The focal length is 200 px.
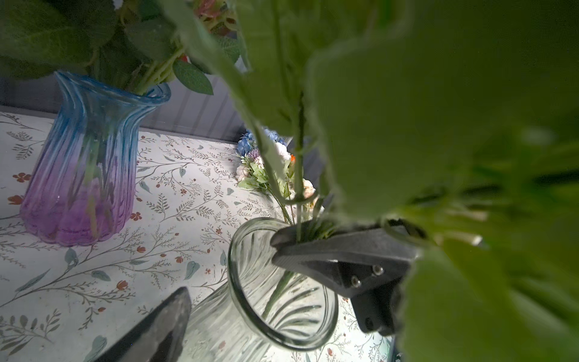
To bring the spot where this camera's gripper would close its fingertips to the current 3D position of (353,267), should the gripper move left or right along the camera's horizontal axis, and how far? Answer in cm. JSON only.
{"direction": "right", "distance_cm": 4.4}

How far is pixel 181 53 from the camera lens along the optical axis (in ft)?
0.571

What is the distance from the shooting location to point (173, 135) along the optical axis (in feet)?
1.843

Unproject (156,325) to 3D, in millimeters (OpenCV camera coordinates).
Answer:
(-48, 49, 73)

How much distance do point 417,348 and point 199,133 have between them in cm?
70.6

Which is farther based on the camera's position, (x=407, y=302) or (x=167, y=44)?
(x=167, y=44)

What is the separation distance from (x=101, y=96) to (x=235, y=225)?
327 millimetres

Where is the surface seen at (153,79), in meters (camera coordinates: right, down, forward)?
(-0.128, -0.089, 0.190)

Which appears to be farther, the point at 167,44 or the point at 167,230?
the point at 167,230

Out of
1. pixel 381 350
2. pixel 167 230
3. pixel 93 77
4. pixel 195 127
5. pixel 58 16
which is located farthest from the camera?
pixel 195 127

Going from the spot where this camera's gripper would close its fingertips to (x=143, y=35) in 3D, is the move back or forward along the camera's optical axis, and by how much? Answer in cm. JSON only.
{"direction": "forward", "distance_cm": 4.3}

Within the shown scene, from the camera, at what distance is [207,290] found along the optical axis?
32.4 cm

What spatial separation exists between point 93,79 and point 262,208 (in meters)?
0.431

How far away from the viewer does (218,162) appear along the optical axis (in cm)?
59.5

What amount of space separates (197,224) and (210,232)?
0.028 meters

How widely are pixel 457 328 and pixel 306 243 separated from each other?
0.068 m

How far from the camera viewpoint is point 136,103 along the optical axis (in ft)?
0.636

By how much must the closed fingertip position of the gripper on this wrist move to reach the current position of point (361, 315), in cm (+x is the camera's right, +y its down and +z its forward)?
(5.2, 4.0, 5.2)

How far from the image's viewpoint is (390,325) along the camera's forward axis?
0.138m

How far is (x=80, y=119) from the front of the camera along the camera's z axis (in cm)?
20.2

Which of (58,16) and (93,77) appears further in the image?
(93,77)

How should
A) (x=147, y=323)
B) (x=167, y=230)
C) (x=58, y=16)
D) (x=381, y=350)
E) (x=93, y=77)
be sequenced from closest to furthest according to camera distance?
(x=147, y=323), (x=58, y=16), (x=93, y=77), (x=167, y=230), (x=381, y=350)

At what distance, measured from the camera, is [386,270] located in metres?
0.119

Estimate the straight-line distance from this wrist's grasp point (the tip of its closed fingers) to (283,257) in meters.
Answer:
0.022

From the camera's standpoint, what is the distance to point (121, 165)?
0.244 meters

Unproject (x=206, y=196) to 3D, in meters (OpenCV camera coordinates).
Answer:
(-0.193, 0.033, 0.467)

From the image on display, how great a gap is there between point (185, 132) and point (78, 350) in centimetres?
52.6
